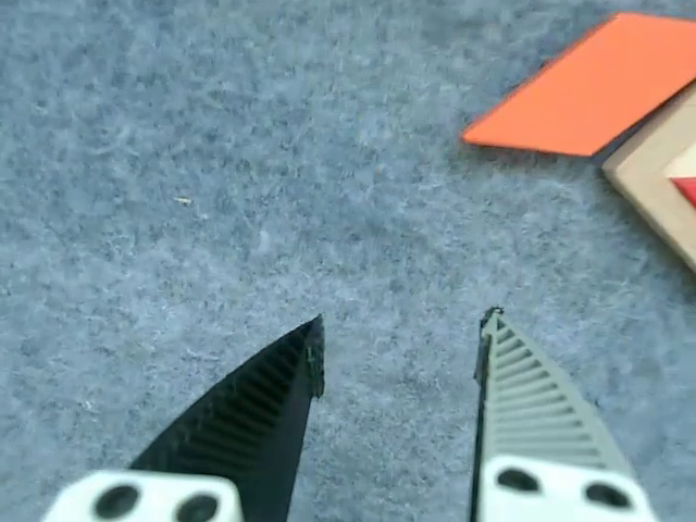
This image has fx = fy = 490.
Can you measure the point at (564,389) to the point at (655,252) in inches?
About 3 in.
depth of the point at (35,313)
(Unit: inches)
About 6 in.
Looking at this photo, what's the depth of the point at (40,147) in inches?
About 6 in.
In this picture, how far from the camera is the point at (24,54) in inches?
About 5 in.
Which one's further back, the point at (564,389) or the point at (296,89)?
The point at (296,89).
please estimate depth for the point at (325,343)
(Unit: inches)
About 6 in.
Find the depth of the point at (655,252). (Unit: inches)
About 6 in.
